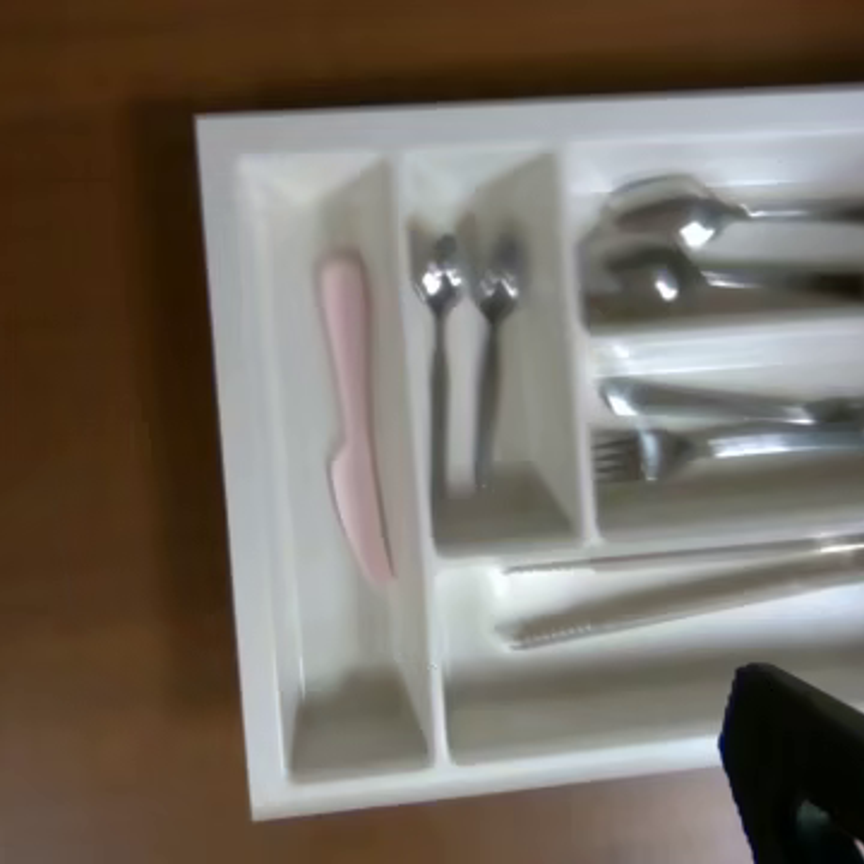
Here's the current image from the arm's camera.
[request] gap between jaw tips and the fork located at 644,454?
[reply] About 36.5 cm.
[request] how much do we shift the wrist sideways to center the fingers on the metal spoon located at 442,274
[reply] Should be 4.3 cm right.
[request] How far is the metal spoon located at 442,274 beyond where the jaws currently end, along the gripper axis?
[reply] Approx. 34.2 cm.
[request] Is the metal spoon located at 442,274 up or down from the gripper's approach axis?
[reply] The gripper should go down.
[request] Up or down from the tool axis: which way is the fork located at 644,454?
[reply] The gripper should go down.
